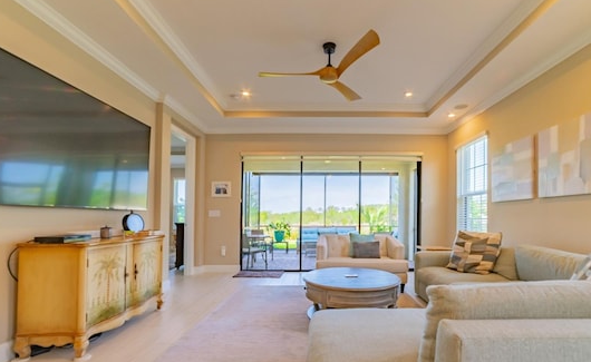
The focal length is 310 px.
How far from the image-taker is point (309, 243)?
636 cm

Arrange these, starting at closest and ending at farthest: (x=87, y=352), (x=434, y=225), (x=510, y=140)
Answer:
(x=87, y=352) < (x=510, y=140) < (x=434, y=225)

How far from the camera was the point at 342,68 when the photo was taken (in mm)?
3095

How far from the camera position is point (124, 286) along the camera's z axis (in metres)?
2.95

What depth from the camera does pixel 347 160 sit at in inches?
243

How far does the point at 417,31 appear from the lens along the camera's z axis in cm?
312

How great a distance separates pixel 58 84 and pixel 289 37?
2106 mm

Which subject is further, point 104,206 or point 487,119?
point 487,119

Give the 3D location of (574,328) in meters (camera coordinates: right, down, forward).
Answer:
(0.98, 0.52, 1.05)

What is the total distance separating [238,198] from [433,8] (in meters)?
4.48

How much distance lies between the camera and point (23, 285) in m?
2.39

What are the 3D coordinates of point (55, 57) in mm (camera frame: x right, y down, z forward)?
(-2040, -1049, 2760)

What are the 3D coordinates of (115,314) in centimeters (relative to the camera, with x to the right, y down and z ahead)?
(-160, 119, 279)

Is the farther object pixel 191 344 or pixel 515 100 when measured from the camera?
pixel 515 100

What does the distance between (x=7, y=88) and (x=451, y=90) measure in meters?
4.66

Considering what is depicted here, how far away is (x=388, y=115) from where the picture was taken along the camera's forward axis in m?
5.41

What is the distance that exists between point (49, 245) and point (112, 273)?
55 cm

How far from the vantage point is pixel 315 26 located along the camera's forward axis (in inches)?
121

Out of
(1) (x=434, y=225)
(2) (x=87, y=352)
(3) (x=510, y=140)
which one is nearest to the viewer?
(2) (x=87, y=352)

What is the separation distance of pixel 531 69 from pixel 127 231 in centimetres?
468

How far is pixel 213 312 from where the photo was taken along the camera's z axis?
3.48 m

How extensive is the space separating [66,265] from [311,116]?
3.99 m
